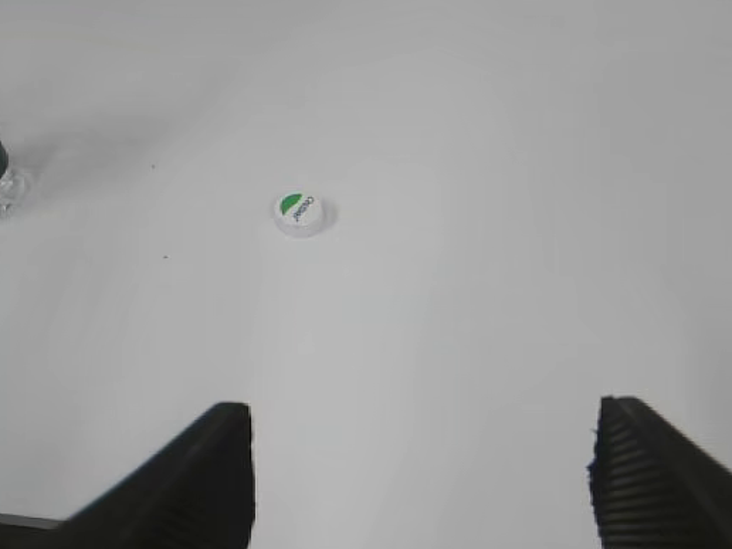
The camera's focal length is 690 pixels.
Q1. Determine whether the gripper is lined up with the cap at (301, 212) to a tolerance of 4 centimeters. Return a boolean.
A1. False

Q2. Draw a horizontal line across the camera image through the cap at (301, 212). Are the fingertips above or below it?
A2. Below.

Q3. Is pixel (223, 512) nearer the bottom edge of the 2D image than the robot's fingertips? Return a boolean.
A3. True.

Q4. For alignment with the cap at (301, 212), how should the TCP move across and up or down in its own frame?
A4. Left: 0.077 meters, down: 0.058 meters.

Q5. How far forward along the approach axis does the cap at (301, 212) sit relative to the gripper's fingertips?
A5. 0.338 meters.

